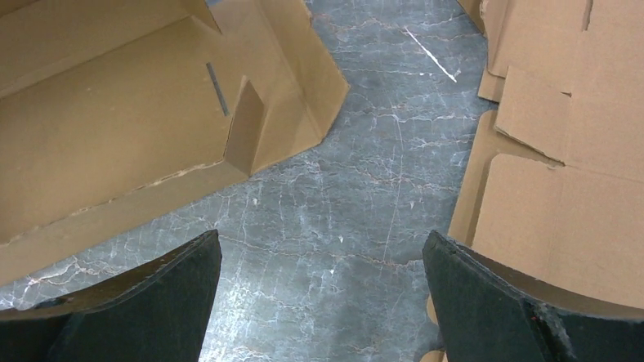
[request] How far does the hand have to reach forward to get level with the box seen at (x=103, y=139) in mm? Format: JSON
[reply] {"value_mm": 150}
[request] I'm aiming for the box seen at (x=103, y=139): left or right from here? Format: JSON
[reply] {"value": "left"}
